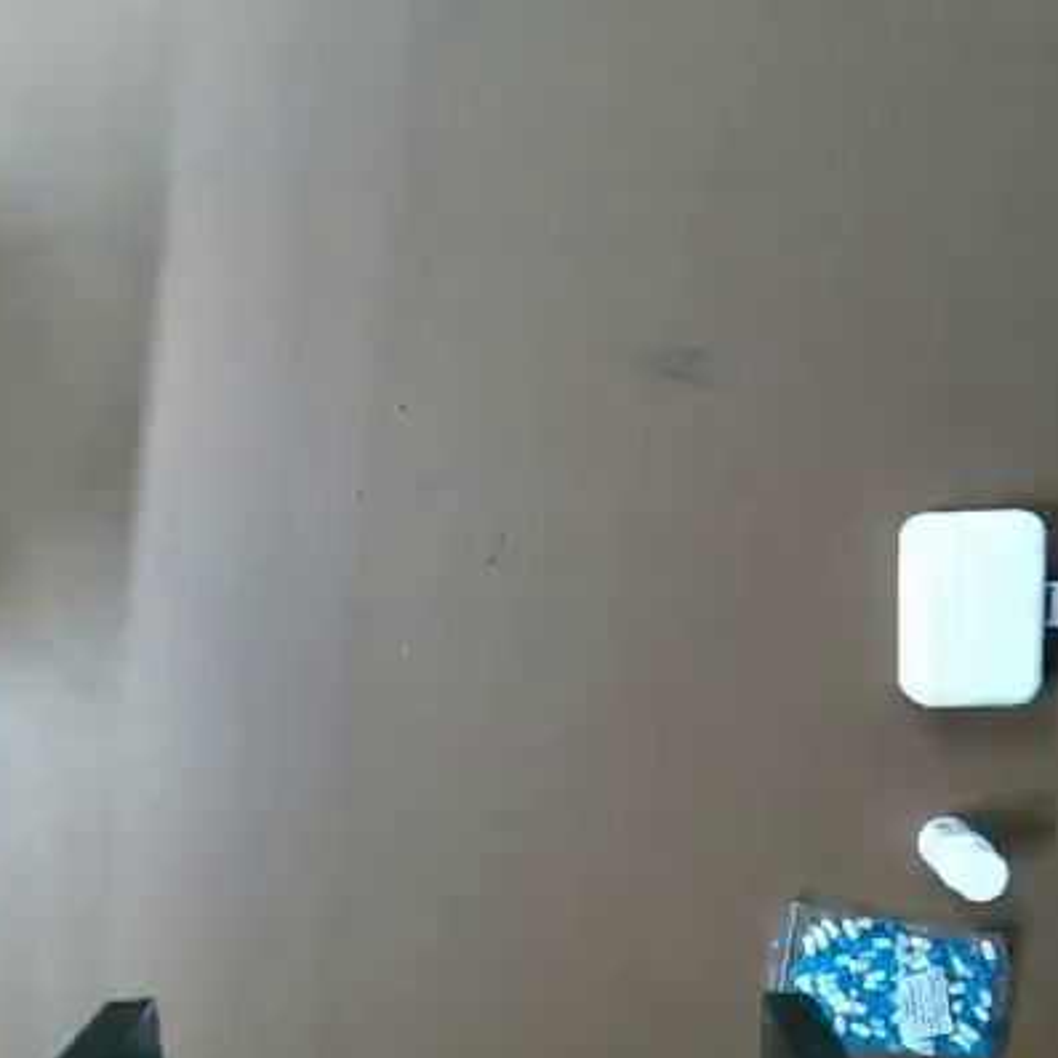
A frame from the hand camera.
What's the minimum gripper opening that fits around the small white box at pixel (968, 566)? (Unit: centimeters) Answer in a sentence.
Measured across, the small white box at pixel (968, 566) comes to 7.8 cm.
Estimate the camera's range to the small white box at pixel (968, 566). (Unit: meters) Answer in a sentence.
From the viewpoint of this photo, the small white box at pixel (968, 566) is 0.562 m away.
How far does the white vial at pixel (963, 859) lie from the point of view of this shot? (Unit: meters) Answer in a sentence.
Seen from the camera, the white vial at pixel (963, 859) lies at a depth of 0.573 m.
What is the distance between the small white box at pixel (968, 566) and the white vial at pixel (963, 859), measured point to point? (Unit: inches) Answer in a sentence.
Going straight from the small white box at pixel (968, 566) to the white vial at pixel (963, 859) covers 6.4 in.
